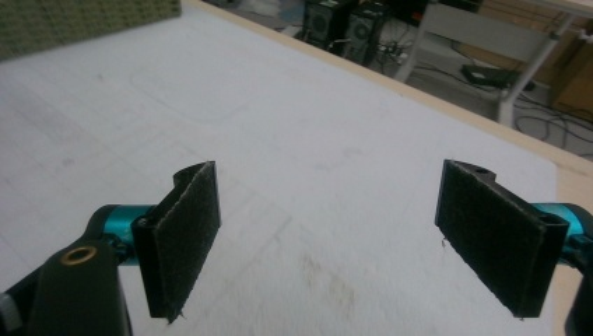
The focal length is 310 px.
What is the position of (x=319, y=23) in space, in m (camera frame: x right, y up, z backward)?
(0.125, 0.767, -1.611)

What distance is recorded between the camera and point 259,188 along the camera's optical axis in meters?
0.268

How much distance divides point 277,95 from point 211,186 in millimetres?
296

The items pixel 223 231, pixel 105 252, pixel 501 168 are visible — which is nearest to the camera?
pixel 105 252

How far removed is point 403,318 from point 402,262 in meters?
0.042

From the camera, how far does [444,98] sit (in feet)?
5.797

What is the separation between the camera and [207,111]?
33.7 cm

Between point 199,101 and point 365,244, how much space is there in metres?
0.241

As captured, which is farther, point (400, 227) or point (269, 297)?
point (400, 227)

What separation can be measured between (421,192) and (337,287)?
5.26 inches

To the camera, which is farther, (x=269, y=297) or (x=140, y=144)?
(x=140, y=144)

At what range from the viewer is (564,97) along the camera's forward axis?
177.7 cm

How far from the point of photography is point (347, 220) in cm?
25.6

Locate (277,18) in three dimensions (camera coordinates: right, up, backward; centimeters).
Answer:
(-14.4, 115.6, -235.9)

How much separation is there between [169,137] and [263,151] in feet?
0.306

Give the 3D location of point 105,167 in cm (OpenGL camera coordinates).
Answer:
(-16.6, 0.0, -26.3)

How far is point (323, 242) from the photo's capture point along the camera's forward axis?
0.238 metres

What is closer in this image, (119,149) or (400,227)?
(400,227)

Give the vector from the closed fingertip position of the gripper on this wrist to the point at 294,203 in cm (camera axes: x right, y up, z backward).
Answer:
(-1.0, -2.5, -14.9)

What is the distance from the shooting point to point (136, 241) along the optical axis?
6.3 centimetres

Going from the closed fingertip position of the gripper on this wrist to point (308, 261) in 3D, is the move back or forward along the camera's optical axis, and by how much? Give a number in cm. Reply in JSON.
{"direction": "forward", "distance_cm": 11.3}

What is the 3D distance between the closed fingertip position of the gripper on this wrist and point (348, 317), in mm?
130

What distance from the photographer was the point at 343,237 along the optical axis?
244 millimetres

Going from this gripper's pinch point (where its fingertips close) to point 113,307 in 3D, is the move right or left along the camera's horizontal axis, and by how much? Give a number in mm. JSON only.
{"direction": "left", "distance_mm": 37}

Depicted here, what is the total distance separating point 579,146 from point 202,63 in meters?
2.005

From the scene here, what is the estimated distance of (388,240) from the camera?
24.7cm

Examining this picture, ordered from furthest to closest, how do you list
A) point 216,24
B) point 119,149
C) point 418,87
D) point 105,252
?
point 418,87, point 216,24, point 119,149, point 105,252
